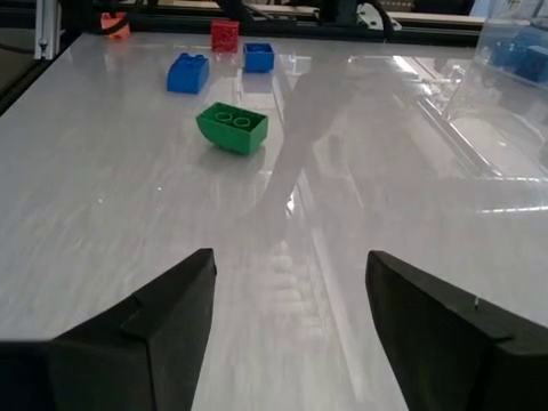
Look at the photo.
During a right-to-left gripper sweep in the camera's view, is the red block seen at x=223, y=33 reached after or before the gripper's present spot?
(1) after
(2) before
Answer:
1
Reading the image from its top edge downward, does the green block seen at x=232, y=126 come after the red block seen at x=223, y=33?
(1) yes
(2) no
Answer:
1
